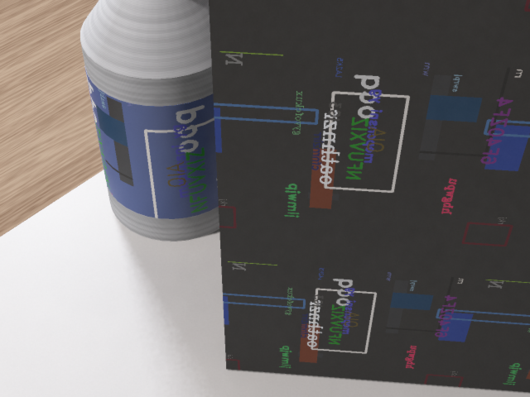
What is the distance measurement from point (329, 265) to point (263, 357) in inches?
2.45

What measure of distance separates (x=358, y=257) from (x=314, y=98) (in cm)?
6.8

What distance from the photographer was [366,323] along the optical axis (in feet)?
0.984

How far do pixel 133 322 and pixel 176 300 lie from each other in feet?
0.068

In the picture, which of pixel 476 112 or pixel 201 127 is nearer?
pixel 476 112

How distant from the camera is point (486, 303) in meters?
0.286

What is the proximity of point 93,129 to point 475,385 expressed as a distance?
1366mm

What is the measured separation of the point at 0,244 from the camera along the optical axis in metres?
0.375

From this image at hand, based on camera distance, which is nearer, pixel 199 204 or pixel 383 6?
pixel 383 6

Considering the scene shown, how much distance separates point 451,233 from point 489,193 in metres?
0.020

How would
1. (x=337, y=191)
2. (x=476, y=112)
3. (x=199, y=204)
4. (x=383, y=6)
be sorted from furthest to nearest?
(x=199, y=204) > (x=337, y=191) > (x=476, y=112) > (x=383, y=6)

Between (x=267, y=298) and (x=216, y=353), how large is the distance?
2.08 inches

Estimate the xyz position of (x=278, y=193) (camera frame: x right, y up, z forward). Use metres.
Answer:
(0.004, 0.001, 0.256)

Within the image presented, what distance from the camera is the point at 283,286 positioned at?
28.9cm

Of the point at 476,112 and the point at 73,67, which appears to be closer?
the point at 476,112

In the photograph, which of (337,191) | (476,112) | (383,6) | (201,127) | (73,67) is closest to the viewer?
(383,6)

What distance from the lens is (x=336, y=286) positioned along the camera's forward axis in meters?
0.286

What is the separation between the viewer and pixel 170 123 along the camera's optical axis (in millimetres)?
327

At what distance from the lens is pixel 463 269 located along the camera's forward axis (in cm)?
27.4

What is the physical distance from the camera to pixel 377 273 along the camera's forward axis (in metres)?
0.279

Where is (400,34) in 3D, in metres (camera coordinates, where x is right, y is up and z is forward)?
(0.034, 0.042, 0.211)

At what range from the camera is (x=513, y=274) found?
0.898 ft

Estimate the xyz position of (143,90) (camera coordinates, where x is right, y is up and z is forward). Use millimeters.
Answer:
(-46, 41, 315)
